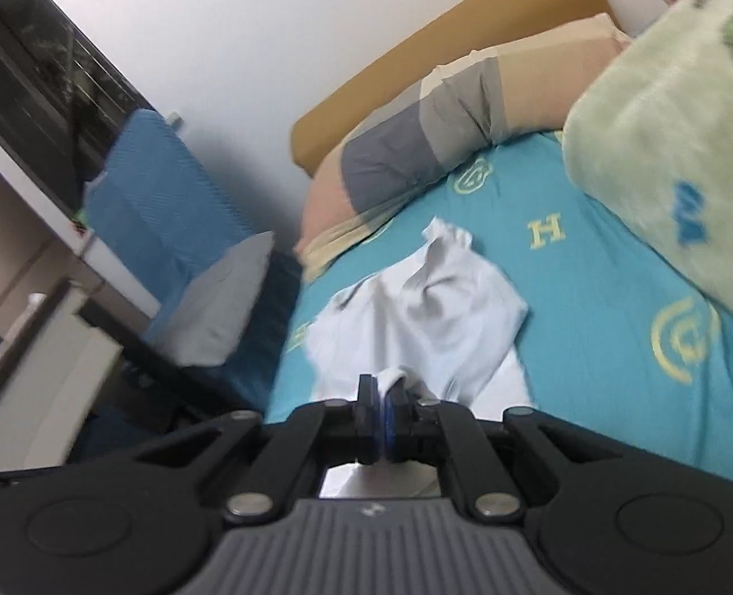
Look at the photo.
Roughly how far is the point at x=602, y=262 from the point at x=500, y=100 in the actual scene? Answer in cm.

32.8 cm

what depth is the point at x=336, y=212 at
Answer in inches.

28.0 in

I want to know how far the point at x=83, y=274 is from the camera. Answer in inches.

65.3 in

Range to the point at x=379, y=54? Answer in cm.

92.6 cm

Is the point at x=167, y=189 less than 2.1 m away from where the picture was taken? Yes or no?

Yes

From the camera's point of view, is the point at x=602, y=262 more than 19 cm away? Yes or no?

Yes

